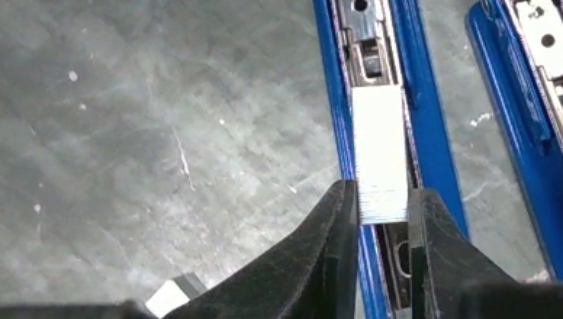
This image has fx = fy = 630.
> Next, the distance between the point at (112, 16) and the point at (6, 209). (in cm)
about 7.2 cm
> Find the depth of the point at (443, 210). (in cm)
about 12.2 cm
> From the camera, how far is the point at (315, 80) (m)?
about 0.203 m
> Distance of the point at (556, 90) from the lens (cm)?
about 16.1 cm
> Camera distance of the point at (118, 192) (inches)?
about 8.6 in
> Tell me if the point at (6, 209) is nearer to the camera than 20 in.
yes
